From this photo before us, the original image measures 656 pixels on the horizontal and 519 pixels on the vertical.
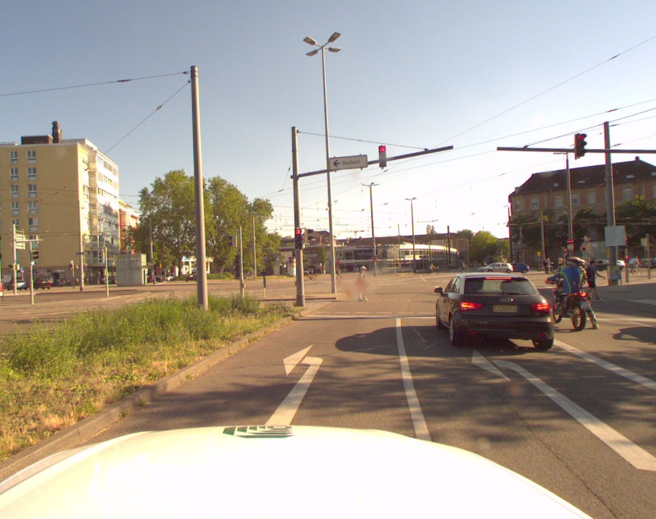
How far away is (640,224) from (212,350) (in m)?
93.8

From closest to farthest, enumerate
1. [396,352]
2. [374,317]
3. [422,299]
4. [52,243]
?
1. [396,352]
2. [374,317]
3. [422,299]
4. [52,243]

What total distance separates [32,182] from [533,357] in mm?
74192

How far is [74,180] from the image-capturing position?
6162 cm

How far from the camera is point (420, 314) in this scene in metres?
14.5

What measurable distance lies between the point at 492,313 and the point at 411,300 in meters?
13.0

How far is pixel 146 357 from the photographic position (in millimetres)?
6460

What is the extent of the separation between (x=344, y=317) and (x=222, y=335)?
17.8 ft

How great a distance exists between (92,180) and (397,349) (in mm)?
73069

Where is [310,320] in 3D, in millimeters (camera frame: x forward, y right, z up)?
(12462, -628, -1771)

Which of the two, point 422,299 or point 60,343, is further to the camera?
point 422,299

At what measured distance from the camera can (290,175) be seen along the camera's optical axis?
686 inches

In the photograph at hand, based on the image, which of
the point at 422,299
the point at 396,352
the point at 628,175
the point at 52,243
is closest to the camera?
the point at 396,352

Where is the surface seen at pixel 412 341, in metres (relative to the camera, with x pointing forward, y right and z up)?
(9.13, 1.63, -1.67)

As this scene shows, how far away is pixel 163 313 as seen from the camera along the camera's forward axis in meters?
9.60

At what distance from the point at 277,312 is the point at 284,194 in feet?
45.0

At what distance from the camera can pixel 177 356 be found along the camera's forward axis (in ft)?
21.8

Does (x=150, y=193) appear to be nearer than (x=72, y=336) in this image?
No

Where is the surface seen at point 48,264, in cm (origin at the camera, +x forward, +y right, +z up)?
(6024, -4437, -77)

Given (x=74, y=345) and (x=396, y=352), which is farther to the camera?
(x=396, y=352)

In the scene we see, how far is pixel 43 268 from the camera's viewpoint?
6040 cm

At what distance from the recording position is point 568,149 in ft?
57.0

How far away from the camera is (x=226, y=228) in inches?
3036
